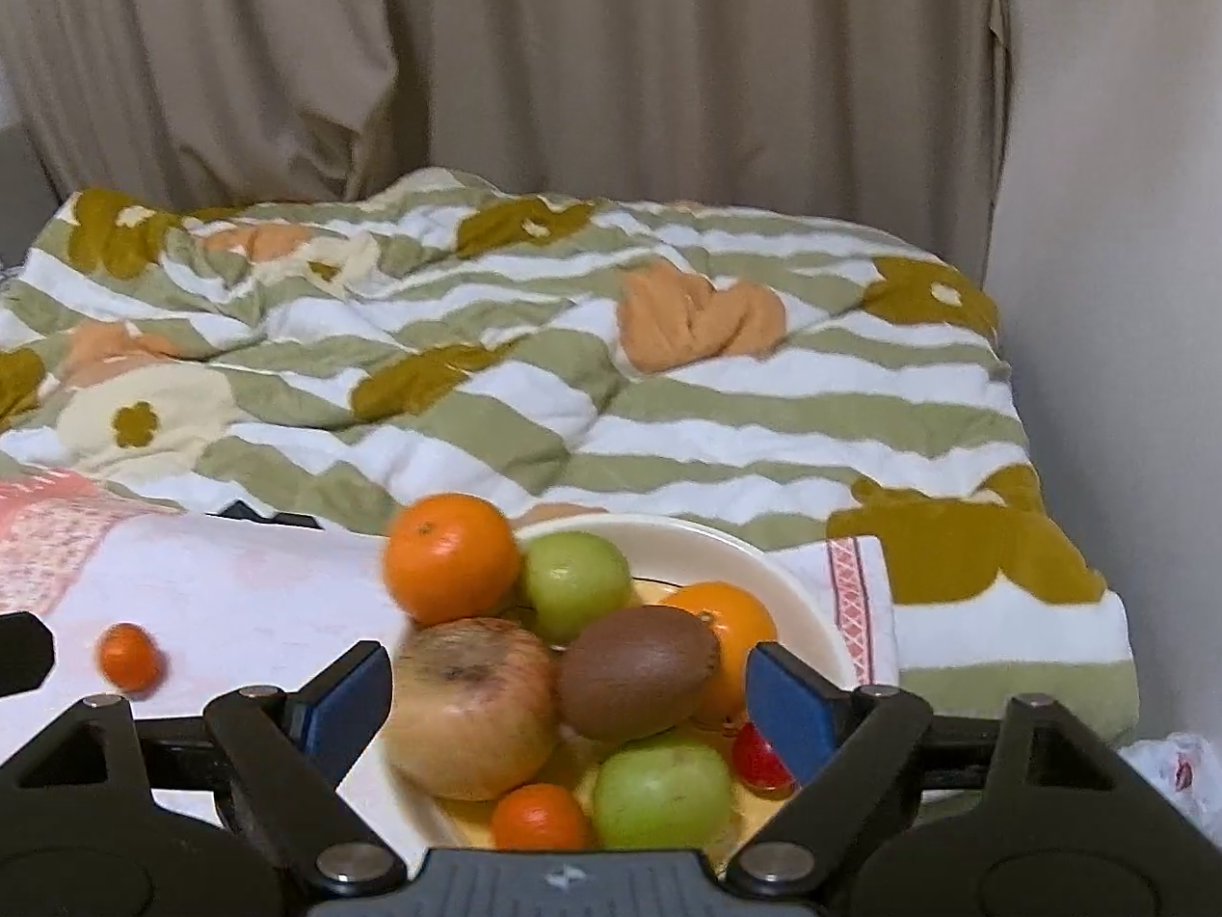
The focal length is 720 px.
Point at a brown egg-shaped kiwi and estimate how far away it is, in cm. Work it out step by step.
Pixel: (636, 672)
Opposite edges: (560, 702), (719, 642)
Size in pixels = sqrt((719 - 560)^2 + (702 - 642)^2) = 170 px
True size ≈ 6.0 cm
Distance from the camera = focal length * true size / size in pixels = 720 * 6.0 / 170 = 25.4 cm
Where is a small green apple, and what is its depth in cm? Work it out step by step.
Pixel: (575, 587)
Opposite edges: (523, 599), (628, 566)
Size in pixels = sqrt((628 - 523)^2 + (599 - 566)^2) = 110 px
True size ≈ 4.7 cm
Distance from the camera = focal length * true size / size in pixels = 720 * 4.7 / 110 = 30.8 cm
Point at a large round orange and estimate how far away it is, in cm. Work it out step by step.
Pixel: (453, 558)
Opposite edges: (381, 569), (518, 546)
Size in pixels = sqrt((518 - 381)^2 + (569 - 546)^2) = 139 px
True size ≈ 5.8 cm
Distance from the camera = focal length * true size / size in pixels = 720 * 5.8 / 139 = 30.0 cm
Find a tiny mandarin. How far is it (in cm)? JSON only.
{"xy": [540, 819], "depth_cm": 23.3}
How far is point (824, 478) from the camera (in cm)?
61.7
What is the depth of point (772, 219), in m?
1.14
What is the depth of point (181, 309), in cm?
98.4
